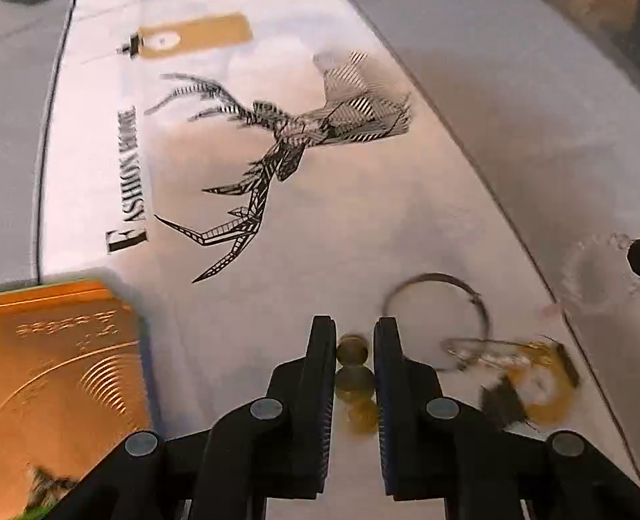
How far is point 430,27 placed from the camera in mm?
387

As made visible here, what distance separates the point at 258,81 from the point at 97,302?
0.694 feet

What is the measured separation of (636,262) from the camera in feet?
0.479

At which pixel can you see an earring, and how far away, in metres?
(510,357), 0.228 metres

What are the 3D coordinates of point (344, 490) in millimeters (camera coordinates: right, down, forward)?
(10, 119, 187)

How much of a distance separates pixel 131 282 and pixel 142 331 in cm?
3.1

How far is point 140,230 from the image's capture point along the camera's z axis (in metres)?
0.240

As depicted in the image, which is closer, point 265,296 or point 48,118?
point 265,296

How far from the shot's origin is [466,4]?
16.96 inches

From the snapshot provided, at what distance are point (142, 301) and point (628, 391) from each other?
326 mm

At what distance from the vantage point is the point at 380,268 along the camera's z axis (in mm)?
247

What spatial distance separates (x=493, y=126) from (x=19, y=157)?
39.9 centimetres

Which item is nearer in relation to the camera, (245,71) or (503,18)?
(245,71)

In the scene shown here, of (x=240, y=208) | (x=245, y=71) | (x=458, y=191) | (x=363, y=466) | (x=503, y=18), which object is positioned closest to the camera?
(x=363, y=466)

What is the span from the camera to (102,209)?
0.243 m

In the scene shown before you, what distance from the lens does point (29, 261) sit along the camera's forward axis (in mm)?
220

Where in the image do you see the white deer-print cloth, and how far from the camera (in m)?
(290, 143), 0.285 m

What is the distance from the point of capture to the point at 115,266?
22.7 centimetres

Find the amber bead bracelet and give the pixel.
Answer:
(354,381)

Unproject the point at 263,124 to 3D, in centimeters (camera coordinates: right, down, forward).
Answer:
(-4.3, -9.9, 29.1)
